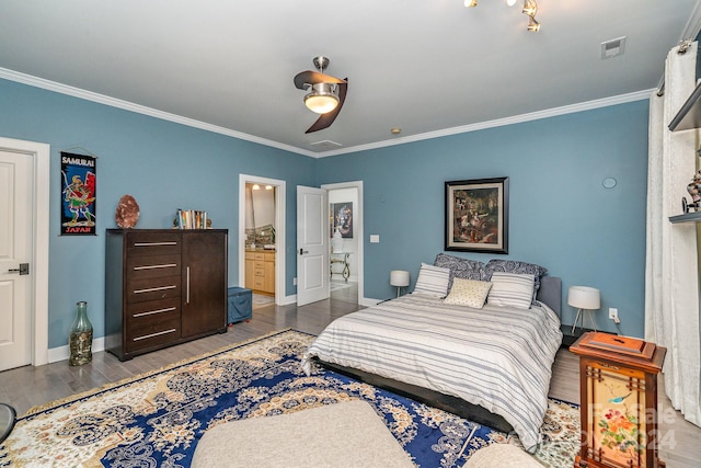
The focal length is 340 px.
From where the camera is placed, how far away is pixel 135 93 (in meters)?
3.50

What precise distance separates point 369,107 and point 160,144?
2.58m

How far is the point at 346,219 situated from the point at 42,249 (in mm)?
6368

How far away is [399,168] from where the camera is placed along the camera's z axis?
5.33 meters

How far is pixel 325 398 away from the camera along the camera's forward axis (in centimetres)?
260

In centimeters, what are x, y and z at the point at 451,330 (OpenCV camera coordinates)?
(81, 77, 269)

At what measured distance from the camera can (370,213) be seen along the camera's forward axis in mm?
5660

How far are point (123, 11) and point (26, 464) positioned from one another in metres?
2.77

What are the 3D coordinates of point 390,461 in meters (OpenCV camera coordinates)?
(0.14, 0.80, 1.18)

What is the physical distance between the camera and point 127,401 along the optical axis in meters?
2.54

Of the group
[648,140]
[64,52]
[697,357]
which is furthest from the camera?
[648,140]

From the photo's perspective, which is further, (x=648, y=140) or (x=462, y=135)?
(x=462, y=135)

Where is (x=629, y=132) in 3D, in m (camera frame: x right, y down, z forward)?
(3.00, -1.10, 3.62)

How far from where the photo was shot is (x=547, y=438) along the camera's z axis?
211 cm

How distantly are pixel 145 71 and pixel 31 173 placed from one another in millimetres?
1525

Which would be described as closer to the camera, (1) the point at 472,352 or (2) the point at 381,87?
(1) the point at 472,352

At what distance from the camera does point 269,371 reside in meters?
3.10

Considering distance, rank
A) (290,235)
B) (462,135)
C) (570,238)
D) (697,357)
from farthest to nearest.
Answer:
(290,235), (462,135), (570,238), (697,357)

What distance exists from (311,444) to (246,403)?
1.49 m

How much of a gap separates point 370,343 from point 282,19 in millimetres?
2491

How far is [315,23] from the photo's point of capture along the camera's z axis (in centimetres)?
233

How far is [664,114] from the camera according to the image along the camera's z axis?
8.27 ft

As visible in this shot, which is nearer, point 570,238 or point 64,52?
point 64,52
